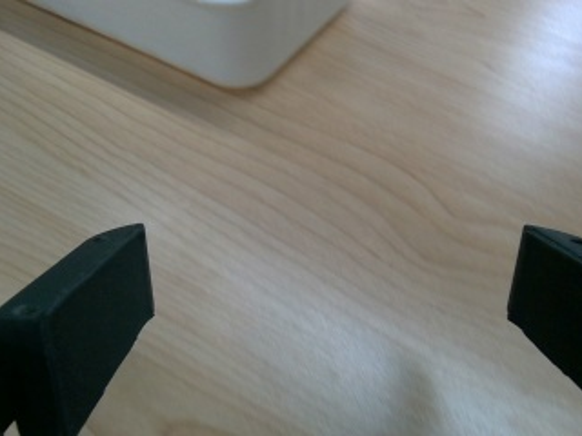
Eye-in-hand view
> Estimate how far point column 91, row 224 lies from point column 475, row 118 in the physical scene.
0.179 meters.
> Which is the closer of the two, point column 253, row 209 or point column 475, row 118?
Point column 253, row 209.
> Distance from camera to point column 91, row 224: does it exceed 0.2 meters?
No.
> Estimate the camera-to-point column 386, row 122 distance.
0.188 meters.
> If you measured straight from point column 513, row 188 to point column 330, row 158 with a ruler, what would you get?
0.079 meters.
